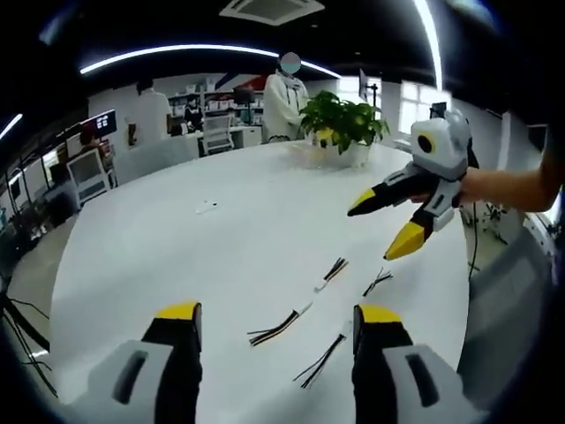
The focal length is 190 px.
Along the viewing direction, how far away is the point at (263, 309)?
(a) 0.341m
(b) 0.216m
(b) 0.216m
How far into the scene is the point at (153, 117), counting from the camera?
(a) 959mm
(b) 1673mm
(b) 1673mm
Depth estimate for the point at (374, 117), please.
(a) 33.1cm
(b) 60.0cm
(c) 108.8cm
(b) 60.0cm
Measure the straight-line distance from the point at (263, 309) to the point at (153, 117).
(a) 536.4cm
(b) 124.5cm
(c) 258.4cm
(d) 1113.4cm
(c) 258.4cm
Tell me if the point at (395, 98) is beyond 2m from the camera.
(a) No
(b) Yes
(b) Yes
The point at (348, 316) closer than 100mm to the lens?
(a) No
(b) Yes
(a) No
